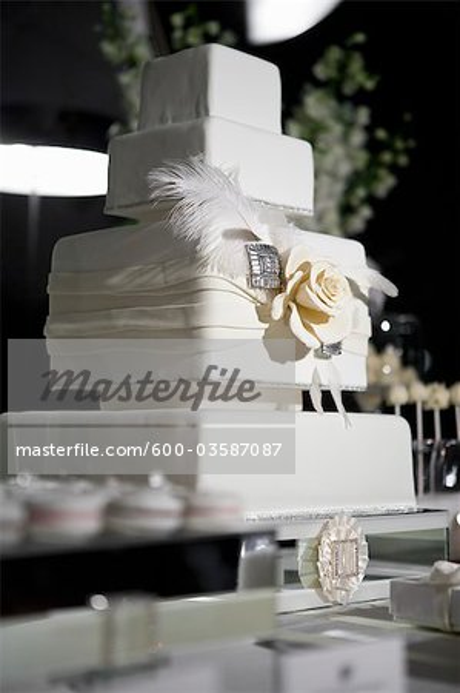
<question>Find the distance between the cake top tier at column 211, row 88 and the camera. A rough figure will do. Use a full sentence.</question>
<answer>From the viewpoint of this photo, the cake top tier at column 211, row 88 is 168 cm away.</answer>
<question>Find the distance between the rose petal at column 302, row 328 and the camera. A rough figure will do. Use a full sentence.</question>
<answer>From the viewpoint of this photo, the rose petal at column 302, row 328 is 162 cm away.</answer>
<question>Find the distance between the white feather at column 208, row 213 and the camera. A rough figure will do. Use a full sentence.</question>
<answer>From the viewpoint of this photo, the white feather at column 208, row 213 is 159 cm away.</answer>
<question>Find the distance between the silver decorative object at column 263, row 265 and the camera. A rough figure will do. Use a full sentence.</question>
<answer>From the viewpoint of this photo, the silver decorative object at column 263, row 265 is 162 cm away.</answer>
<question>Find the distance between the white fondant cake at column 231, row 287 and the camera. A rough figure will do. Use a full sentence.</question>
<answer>From the viewpoint of this photo, the white fondant cake at column 231, row 287 is 160 cm away.</answer>
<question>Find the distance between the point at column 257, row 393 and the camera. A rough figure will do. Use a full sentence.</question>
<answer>From the viewpoint of this photo, the point at column 257, row 393 is 166 cm away.</answer>
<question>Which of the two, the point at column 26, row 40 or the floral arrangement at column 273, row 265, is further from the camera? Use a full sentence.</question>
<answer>Depth comparison of the point at column 26, row 40 and the floral arrangement at column 273, row 265: the farther is the point at column 26, row 40.</answer>
